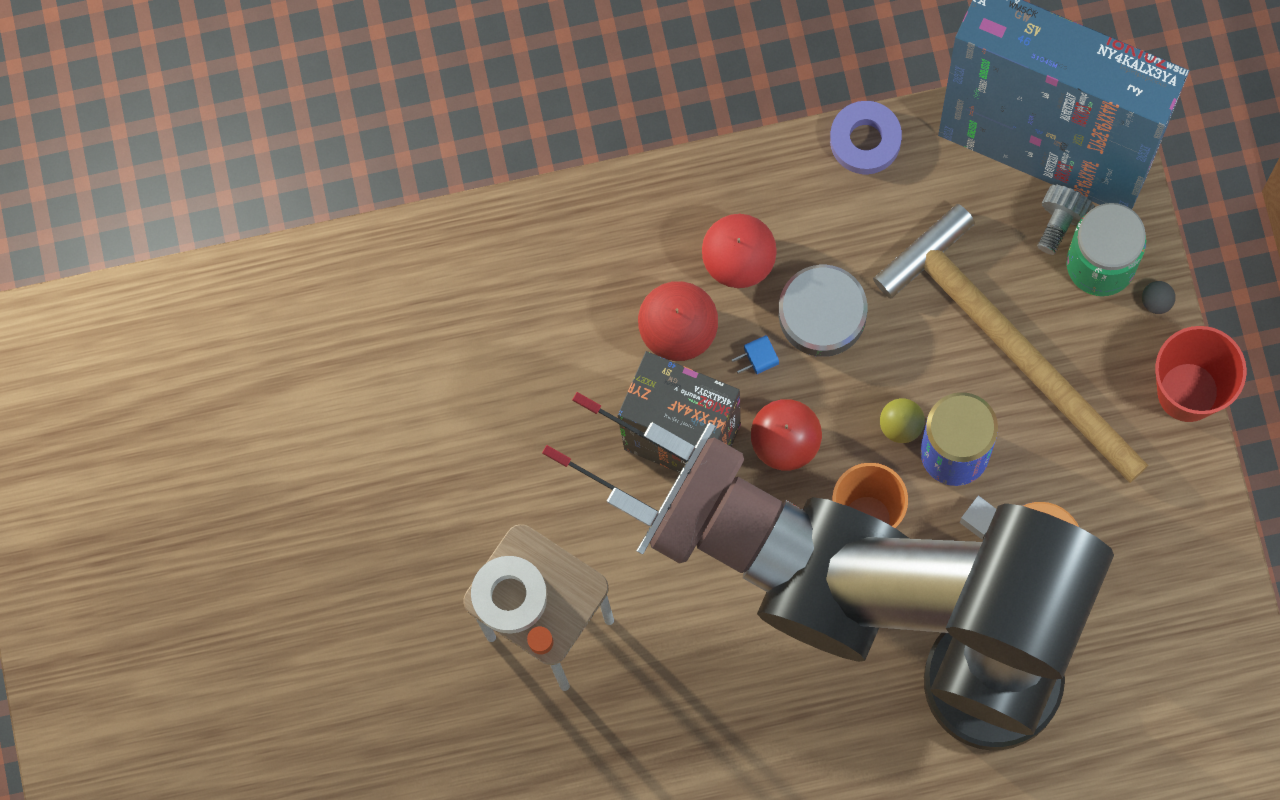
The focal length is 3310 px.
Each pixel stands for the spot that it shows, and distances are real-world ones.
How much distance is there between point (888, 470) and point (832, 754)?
0.276 m

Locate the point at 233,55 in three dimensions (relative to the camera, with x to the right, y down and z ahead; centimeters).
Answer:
(-49.8, -42.2, 406.1)

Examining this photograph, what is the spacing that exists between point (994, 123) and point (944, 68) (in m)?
0.905

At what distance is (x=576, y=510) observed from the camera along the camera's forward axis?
3176 millimetres

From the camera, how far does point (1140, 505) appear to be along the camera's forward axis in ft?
10.359

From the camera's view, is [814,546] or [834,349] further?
[834,349]

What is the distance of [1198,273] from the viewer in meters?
3.957

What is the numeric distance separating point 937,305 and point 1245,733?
50.2 centimetres

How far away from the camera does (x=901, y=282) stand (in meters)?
3.191

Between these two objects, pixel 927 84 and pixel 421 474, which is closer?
pixel 421 474

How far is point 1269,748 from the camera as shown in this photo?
3103 millimetres

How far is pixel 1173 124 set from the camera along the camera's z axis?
3999 mm

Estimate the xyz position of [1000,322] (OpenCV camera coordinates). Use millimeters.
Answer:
(345, -74, 3175)

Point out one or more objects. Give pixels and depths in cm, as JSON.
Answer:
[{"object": "block", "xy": [978, 517], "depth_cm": 313.3}, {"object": "can", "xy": [822, 310], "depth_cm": 317.4}]

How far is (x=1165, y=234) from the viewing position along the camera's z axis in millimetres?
3214

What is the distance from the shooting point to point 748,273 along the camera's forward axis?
316.5cm

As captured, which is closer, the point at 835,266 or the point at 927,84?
the point at 835,266

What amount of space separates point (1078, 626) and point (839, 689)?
564mm
